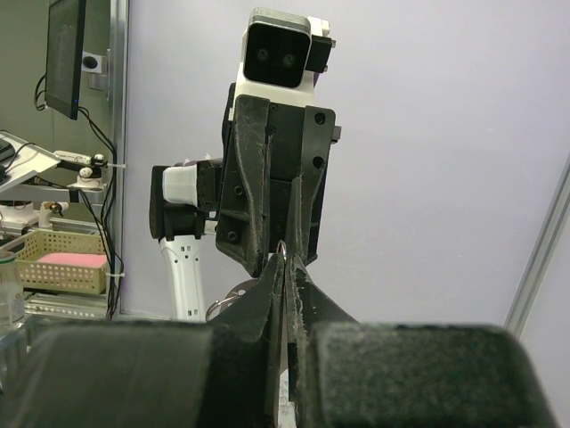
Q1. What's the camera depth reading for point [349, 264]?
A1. 85 cm.

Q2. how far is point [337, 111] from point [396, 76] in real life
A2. 14 cm.

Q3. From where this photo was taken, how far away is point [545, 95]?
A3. 75 cm.

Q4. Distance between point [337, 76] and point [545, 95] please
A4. 46 cm.

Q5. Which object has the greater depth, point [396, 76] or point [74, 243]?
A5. Point [74, 243].

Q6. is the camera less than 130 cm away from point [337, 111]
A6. Yes.

